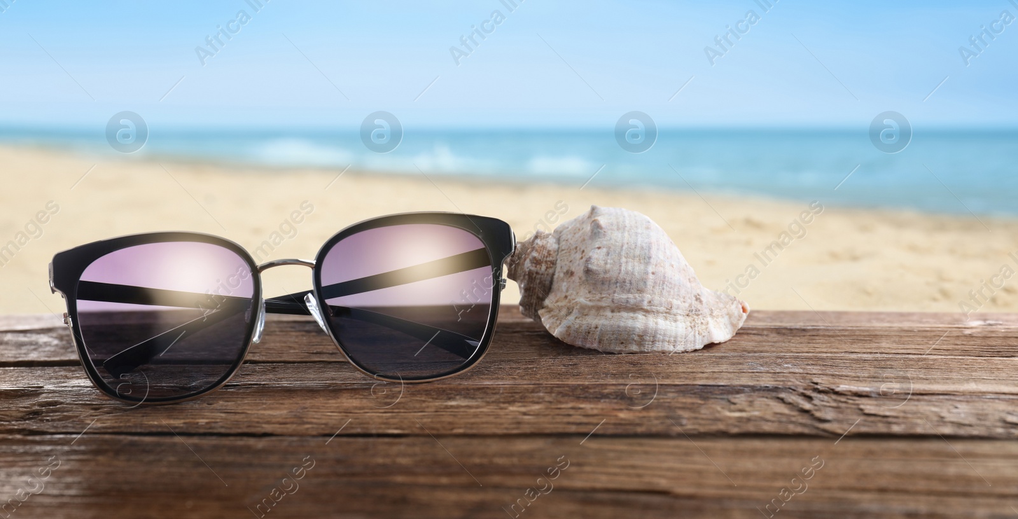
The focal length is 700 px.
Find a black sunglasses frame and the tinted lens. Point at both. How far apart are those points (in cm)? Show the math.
Black sunglasses frame: at (290, 303), depth ≈ 23.3 cm
Tinted lens: at (166, 318), depth ≈ 22.8 cm
Difference across the image ≈ 3.9 cm
Depth difference = 23.3 - 22.8 = 0.5 cm
Total distance = √(difference across the image² + depth difference²) = √(3.9² + 0.5²) = 3.9 cm
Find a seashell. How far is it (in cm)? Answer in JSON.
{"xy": [620, 287], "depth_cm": 22.5}
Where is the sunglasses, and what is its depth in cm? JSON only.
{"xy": [221, 303], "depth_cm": 22.4}
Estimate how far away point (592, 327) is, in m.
0.22
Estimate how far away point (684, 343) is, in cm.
21.9
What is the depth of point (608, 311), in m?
0.22
